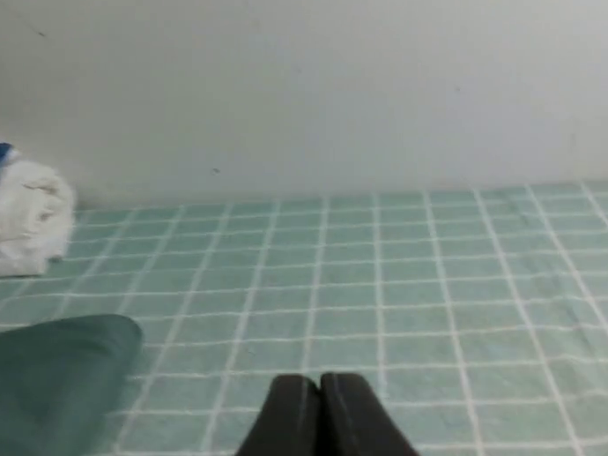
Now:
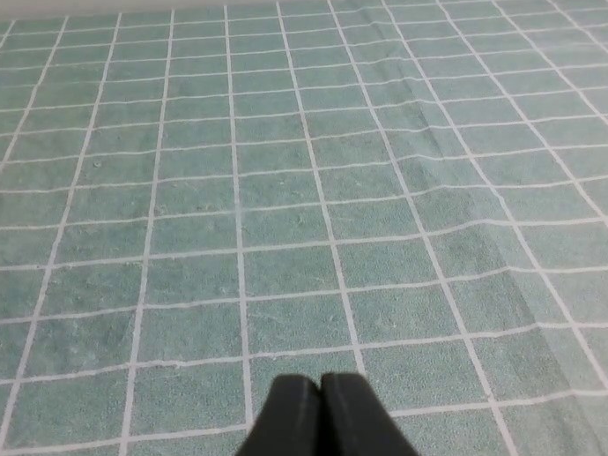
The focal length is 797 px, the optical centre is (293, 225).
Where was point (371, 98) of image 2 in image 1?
[519, 292]
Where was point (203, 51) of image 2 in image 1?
[353, 239]
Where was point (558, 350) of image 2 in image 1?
out of view
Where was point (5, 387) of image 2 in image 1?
out of view
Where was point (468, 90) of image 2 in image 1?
out of view
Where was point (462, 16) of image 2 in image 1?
out of view
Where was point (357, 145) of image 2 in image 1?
[504, 341]
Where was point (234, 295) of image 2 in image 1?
out of view
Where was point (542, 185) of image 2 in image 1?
out of view
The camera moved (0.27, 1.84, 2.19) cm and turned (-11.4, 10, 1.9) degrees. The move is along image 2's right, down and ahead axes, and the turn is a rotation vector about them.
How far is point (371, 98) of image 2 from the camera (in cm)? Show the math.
Match in image 1: (519, 292)
Lens distortion: small
Without the rotation = (519, 292) rotated by (11.4, -10, -1.9) degrees = (374, 128)
Parallax in y = 128 - 98 = 30 px
Pixels from centre = 128 - 225 = -97 px
Depth = (focal length · move down - pixels from centre · move ahead) / parallax = (797 · 1.84 - (-97) · 2.19) / 30 = (1466.48 - (-212.43)) / 30 = 1678.91 / 30 = 56.0 cm
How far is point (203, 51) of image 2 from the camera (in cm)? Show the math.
Match in image 1: (353, 239)
Lens distortion: small
Without the rotation = (353, 239) rotated by (11.4, -10, -1.9) degrees = (211, 79)
Parallax in y = 79 - 51 = 28 px
Pixels from centre = 79 - 225 = -146 px
Depth = (focal length · move down - pixels from centre · move ahead) / parallax = (797 · 1.84 - (-146) · 2.19) / 28 = (1466.48 - (-319.74)) / 28 = 1786.22 / 28 = 63.8 cm
